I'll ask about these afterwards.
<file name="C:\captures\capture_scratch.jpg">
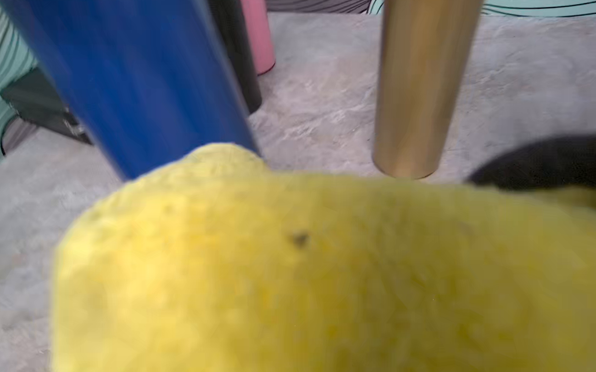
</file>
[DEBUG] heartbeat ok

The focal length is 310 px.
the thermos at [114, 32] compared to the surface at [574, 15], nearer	the thermos at [114, 32]
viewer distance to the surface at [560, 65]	42 cm
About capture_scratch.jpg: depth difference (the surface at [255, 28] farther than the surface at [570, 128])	7 cm
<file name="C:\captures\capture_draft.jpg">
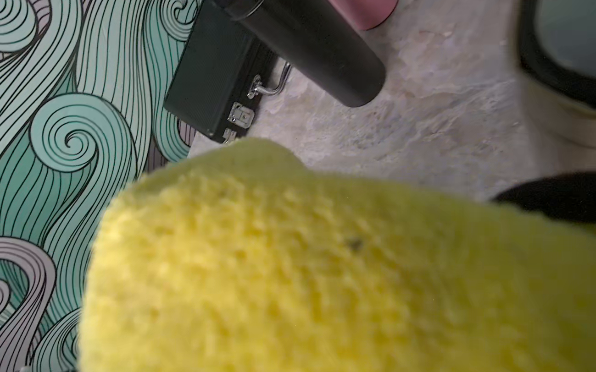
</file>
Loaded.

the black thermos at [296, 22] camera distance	26 cm
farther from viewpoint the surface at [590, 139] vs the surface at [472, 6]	the surface at [472, 6]
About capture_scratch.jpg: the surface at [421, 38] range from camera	23 cm
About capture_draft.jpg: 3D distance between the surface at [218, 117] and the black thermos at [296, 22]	24 cm
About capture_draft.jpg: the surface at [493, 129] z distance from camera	31 cm
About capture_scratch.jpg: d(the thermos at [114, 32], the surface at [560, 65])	51 cm
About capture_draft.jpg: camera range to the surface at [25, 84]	43 cm
